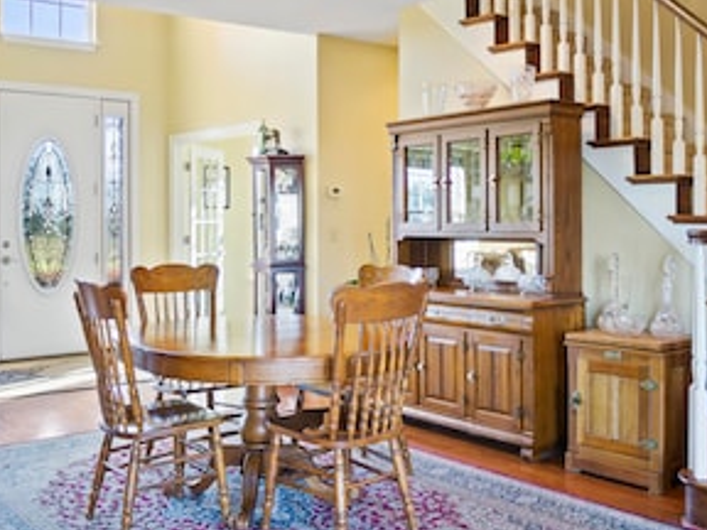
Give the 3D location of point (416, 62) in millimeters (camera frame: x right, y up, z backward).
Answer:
(446, 1433, -5820)

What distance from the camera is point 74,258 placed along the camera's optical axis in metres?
8.21

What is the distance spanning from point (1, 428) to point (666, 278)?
4013 mm

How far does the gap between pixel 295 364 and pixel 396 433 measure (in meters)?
0.53

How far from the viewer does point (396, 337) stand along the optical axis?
3177mm

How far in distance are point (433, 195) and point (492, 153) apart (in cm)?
58

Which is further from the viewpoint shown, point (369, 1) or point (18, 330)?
point (18, 330)

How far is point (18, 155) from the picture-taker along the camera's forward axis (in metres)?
7.87

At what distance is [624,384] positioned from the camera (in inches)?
155

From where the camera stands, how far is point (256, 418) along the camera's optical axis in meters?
3.67

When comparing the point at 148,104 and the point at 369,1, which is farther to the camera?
the point at 148,104

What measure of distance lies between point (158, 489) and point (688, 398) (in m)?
2.44

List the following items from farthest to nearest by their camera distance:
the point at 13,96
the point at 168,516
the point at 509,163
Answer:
1. the point at 13,96
2. the point at 509,163
3. the point at 168,516

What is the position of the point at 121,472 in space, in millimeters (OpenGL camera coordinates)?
(-1142, -1022, -4174)

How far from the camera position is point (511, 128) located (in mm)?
4707

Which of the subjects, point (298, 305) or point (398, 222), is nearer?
point (398, 222)

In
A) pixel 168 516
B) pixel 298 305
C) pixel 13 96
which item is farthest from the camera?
pixel 13 96

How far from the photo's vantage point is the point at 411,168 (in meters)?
5.45

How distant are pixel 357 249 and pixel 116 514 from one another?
3545mm

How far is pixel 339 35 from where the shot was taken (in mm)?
6508

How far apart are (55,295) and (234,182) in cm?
202

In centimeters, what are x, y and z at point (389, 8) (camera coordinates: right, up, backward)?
(24, 174, -558)

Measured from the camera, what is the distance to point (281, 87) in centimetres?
688
